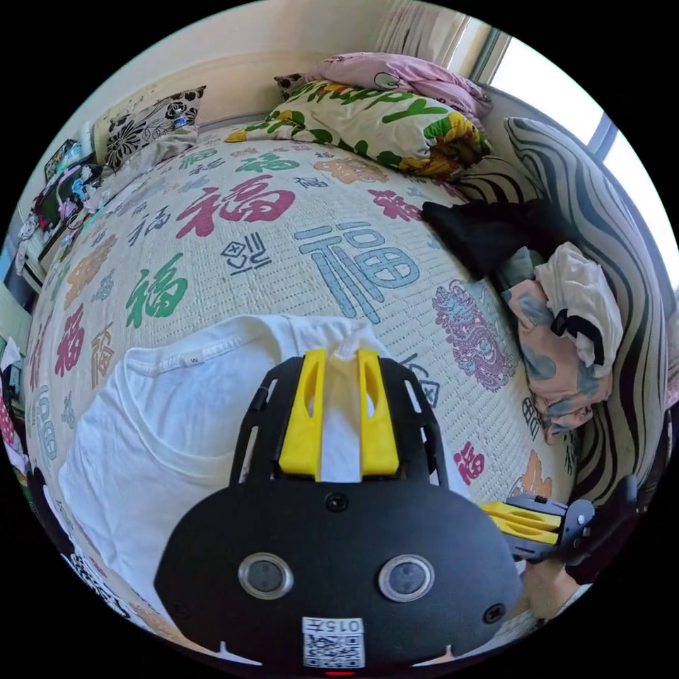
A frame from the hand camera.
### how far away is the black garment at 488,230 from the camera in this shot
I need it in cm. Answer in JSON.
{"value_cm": 27.8}

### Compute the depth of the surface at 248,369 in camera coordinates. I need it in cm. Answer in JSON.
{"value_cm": 17.0}

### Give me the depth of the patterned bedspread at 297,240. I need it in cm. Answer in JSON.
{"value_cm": 23.9}

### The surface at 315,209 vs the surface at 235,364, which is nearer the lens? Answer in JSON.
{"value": "surface at 235,364"}

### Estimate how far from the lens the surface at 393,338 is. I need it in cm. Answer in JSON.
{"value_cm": 20.9}

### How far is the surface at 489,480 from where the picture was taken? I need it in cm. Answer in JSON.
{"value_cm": 16.6}

